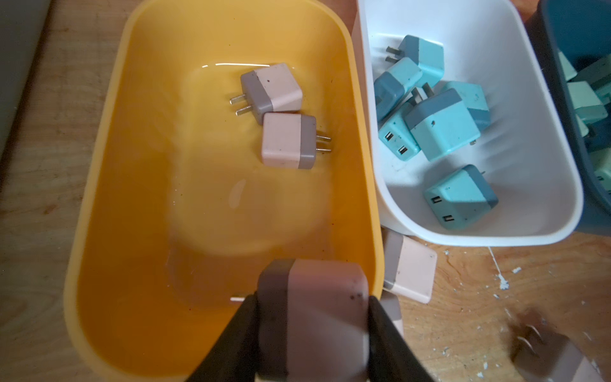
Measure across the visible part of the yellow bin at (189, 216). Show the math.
True span ≈ 16.4 cm
Edges: (85, 190), (374, 190)
Span in pixels = 374 − 85 = 289 px
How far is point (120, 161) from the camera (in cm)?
13.3
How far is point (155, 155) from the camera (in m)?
0.17
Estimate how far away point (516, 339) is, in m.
0.18
